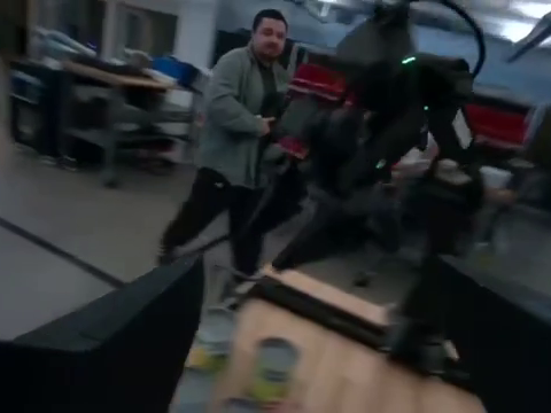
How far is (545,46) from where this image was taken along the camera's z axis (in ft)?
14.439

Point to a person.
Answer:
(239, 138)

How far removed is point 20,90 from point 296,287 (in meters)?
3.838

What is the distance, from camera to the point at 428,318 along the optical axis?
70.4 centimetres

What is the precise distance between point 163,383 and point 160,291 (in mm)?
21

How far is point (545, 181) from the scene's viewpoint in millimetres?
4748

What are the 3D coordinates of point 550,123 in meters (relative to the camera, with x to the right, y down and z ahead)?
(3.529, -1.069, 4.573)

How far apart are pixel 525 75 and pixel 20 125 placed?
580.8 centimetres

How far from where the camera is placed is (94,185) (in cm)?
349.3

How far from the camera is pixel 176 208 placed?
3.450 metres

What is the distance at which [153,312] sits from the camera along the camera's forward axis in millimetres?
75

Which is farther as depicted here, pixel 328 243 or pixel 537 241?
pixel 537 241

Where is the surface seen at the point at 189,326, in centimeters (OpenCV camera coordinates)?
(-2.1, 3.0, 9.4)

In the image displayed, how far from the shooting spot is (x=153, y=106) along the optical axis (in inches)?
157.91

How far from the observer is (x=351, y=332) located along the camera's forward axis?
0.800 m

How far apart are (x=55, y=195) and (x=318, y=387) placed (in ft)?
10.349

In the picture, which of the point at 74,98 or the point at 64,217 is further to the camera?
the point at 74,98

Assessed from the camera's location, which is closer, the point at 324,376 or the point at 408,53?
the point at 408,53
